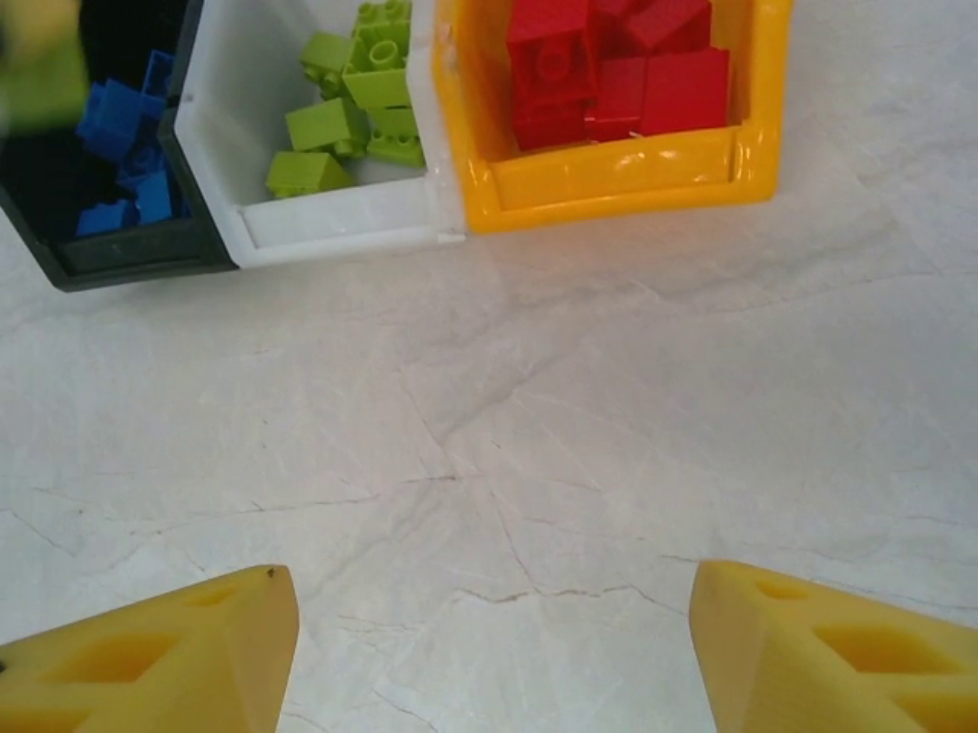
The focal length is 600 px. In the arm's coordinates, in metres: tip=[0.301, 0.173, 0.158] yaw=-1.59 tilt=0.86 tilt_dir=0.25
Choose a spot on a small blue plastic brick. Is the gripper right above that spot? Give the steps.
Small blue plastic brick: pixel (107, 217)
Spot straight below the gripper: (604, 593)
Offset right in the image ≈ -0.249 m
Offset up in the image ≈ 0.193 m
Image right, in the arm's axes = (cos(yaw), sin(yaw)) = (cos(-1.59), sin(-1.59)) = (-0.019, -1.000)
Image up, in the arm's axes = (-sin(yaw), cos(yaw)) = (1.000, -0.019)
Move = offset right × image right + offset up × image up = -0.249 × (-0.019, -1.000) + 0.193 × (1.000, -0.019) = (0.198, 0.245) m
Target = tip + move = (0.301, 0.173) + (0.198, 0.245) = (0.499, 0.418) m
Length of the move = √(0.198² + 0.245²) = 0.315 m
Lined up (within 0.02 m)? 0.315 ≥ 0.02, so no
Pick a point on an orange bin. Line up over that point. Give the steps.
Orange bin: pixel (514, 190)
Spot straight below the gripper: (604, 593)
Offset right in the image ≈ -0.018 m
Offset up in the image ≈ 0.151 m
Image right, in the arm's axes = (cos(yaw), sin(yaw)) = (cos(-1.59), sin(-1.59)) = (-0.019, -1.000)
Image up, in the arm's axes = (-sin(yaw), cos(yaw)) = (1.000, -0.019)
Move = offset right × image right + offset up × image up = -0.018 × (-0.019, -1.000) + 0.151 × (1.000, -0.019) = (0.151, 0.015) m
Target = tip + move = (0.301, 0.173) + (0.151, 0.015) = (0.452, 0.188) m
Length of the move = √(0.151² + 0.015²) = 0.152 m
Lined up before the move (within 0.02 m)? 0.152 ≥ 0.02, so no
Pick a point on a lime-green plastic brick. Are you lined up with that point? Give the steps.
Lime-green plastic brick: pixel (330, 125)
Spot straight below the gripper: (604, 593)
Offset right in the image ≈ -0.111 m
Offset up in the image ≈ 0.216 m
Image right, in the arm's axes = (cos(yaw), sin(yaw)) = (cos(-1.59), sin(-1.59)) = (-0.019, -1.000)
Image up, in the arm's axes = (-sin(yaw), cos(yaw)) = (1.000, -0.019)
Move = offset right × image right + offset up × image up = -0.111 × (-0.019, -1.000) + 0.216 × (1.000, -0.019) = (0.218, 0.107) m
Target = tip + move = (0.301, 0.173) + (0.218, 0.107) = (0.519, 0.280) m
Length of the move = √(0.218² + 0.107²) = 0.243 m
Lined up (within 0.02 m)? 0.243 ≥ 0.02, so no
